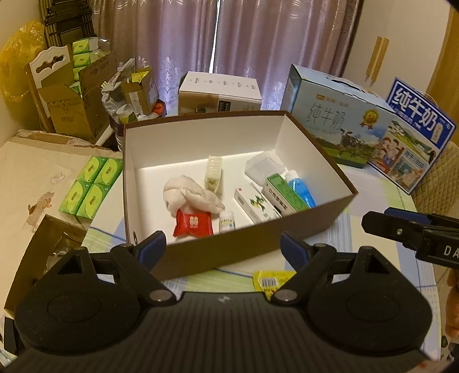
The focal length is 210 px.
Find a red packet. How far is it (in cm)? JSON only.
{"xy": [192, 225], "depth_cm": 33.3}
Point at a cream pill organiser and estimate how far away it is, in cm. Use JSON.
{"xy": [213, 175], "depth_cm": 37.2}
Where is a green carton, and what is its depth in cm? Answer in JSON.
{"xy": [287, 192], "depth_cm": 36.1}
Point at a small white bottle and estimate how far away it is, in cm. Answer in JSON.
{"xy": [227, 221], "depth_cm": 34.6}
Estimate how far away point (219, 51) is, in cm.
118.2
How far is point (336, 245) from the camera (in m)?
0.361
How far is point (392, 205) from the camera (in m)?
0.450
